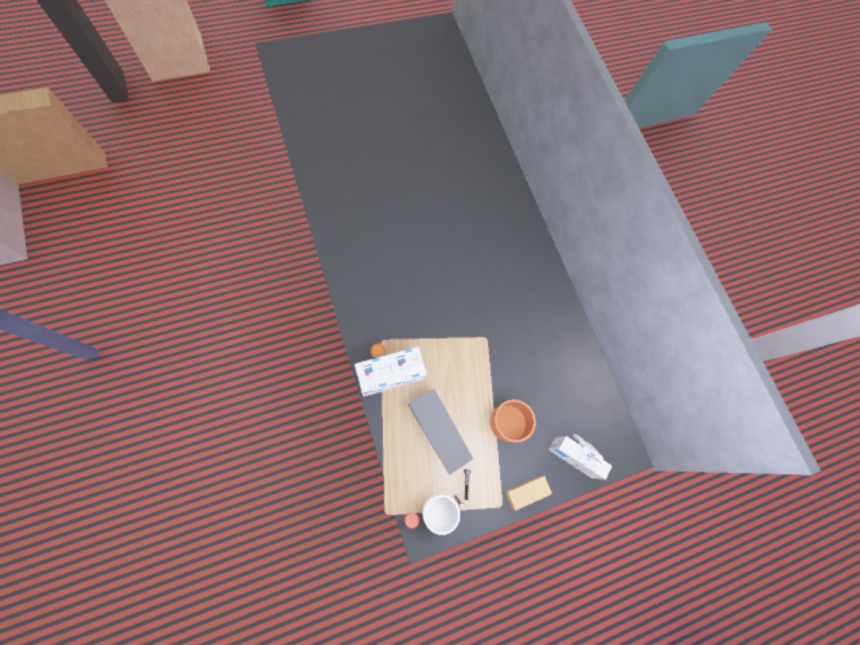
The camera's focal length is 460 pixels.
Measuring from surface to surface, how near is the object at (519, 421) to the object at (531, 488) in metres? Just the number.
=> 0.10
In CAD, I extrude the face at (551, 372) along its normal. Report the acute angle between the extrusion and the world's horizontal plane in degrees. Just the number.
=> 90
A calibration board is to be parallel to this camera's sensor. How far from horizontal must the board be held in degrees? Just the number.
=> 18
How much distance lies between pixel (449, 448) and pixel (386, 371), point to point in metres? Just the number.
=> 0.25
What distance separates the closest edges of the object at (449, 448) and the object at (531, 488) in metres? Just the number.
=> 0.11
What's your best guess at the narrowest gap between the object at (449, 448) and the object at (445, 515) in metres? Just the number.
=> 0.05
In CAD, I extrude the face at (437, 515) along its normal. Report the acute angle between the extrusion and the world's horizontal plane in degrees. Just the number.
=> 90
